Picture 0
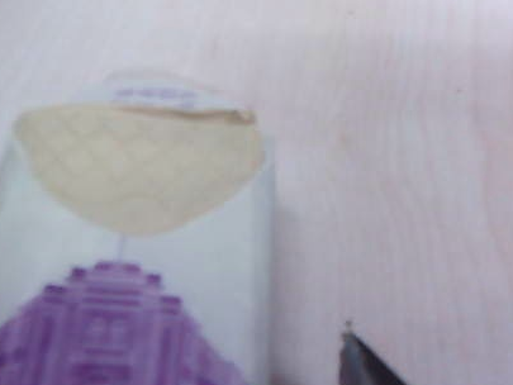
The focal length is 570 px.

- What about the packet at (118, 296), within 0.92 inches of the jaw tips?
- yes
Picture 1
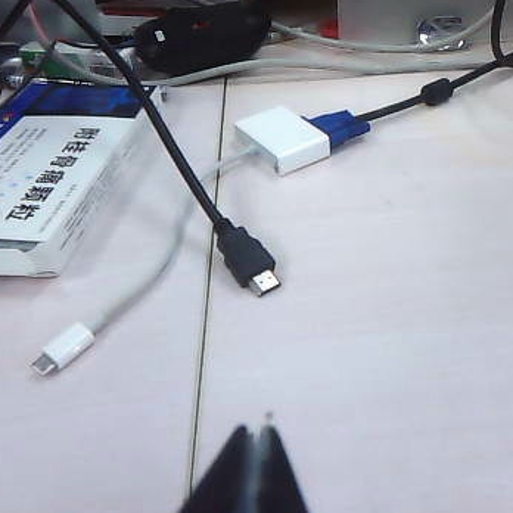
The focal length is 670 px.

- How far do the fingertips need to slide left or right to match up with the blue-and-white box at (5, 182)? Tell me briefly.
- Maybe 6.7 inches left.
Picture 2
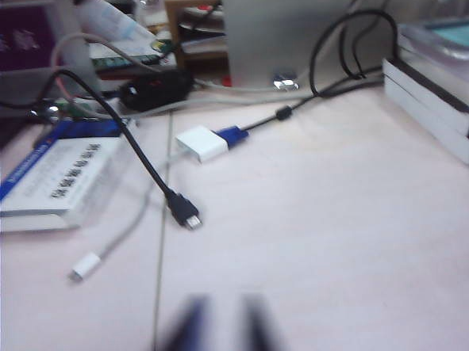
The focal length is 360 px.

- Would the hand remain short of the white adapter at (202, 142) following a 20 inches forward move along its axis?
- no
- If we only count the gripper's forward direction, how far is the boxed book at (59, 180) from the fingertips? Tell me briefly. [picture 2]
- About 9.7 inches.
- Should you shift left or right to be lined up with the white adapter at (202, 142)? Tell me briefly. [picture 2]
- Easy: left.
